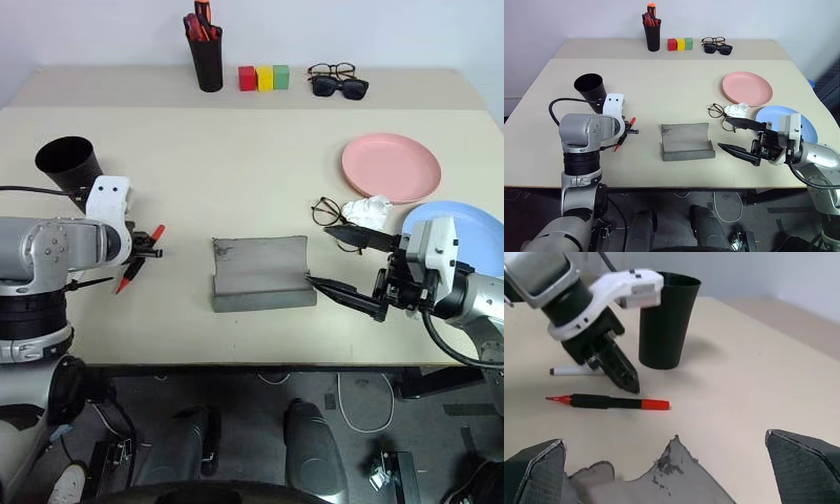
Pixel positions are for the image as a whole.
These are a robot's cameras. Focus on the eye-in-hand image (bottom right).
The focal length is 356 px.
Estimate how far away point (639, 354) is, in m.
0.506
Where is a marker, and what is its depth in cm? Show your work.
Position in the image: (609, 401)
Endpoints: (546, 399), (669, 405)
Apparent size = sqrt((669 - 546)^2 + (405 - 399)^2) = 123 px
True size: about 14.1 cm
Distance from the camera = focal length * true size / apparent size = 356 * 14.1 / 123 = 40.8 cm
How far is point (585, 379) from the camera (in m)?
0.452
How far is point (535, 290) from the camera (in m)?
0.303
